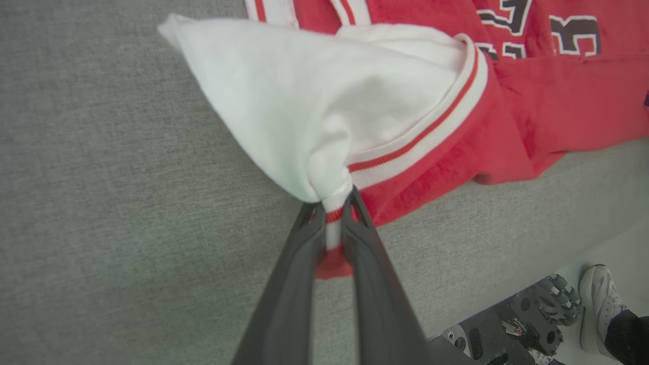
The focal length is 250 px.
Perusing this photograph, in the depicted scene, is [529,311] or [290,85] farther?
[529,311]

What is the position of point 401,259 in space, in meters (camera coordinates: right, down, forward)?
(0.047, 0.052, 0.148)

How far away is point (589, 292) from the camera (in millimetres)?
634

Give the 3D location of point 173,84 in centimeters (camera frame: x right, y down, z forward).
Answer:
(-6.8, -4.1, 11.0)

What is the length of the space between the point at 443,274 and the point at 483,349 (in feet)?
1.355

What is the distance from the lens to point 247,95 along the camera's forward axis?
3.73 inches

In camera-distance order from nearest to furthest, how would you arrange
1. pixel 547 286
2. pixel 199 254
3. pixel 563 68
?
pixel 199 254 → pixel 563 68 → pixel 547 286

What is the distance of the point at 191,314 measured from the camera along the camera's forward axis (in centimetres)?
11.6

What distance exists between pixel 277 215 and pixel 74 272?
9.1cm

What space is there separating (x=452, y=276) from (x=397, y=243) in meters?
0.051

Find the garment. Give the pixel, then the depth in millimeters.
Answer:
(558,111), 151 millimeters

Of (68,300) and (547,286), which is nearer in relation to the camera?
(68,300)

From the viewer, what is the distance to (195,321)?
0.117 metres

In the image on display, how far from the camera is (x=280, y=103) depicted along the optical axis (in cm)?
9.5

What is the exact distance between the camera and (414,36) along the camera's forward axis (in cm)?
12.1

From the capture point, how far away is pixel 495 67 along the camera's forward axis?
0.470ft

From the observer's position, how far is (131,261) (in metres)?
0.107

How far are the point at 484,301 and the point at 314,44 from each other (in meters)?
0.208
